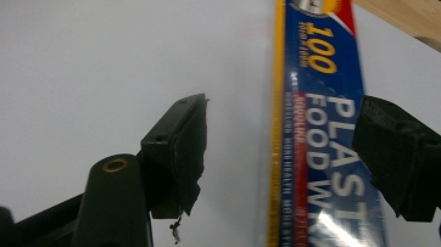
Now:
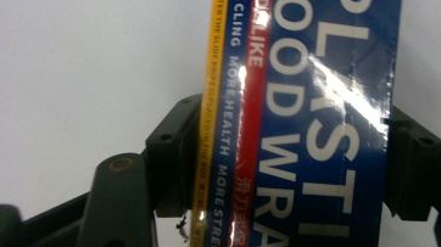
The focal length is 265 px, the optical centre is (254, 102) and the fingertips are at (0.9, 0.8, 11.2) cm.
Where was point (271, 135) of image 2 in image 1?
[313, 181]
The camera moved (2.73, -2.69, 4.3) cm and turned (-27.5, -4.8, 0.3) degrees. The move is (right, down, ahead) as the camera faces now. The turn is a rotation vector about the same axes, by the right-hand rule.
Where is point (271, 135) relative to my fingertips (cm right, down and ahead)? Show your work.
Match in image 1: (313, 181)
Lens distortion: small
Corrected for the turn = (313, 181) rotated by (27.5, 4.8, -0.3) degrees = (336, 51)
Disparity in y = 51 - 135 = -84 px
Pixels from centre = 51 - 102 = -51 px
Depth = (focal length * move down - pixels from centre * move ahead) / disparity = (265 * (-2.69) - (-51) * 4.3) / (-84) = (-712.85 - (-219.3)) / (-84) = -493.55 / (-84) = 5.9 cm
Right of the camera = (x - centre x) * depth / focal length = (271 - 254) * 5.9 / 265 = 0.4 cm
Down from the camera = (y - centre y) * depth / focal length = (135 - 102) * 5.9 / 265 = 0.7 cm
Offset = (right, down, depth) - fingertips = (0.4, 0.7, 5.9) - (0.9, 0.8, 11.2) = (-0.5, -0.1, -5.3) cm
Between the fingers? no
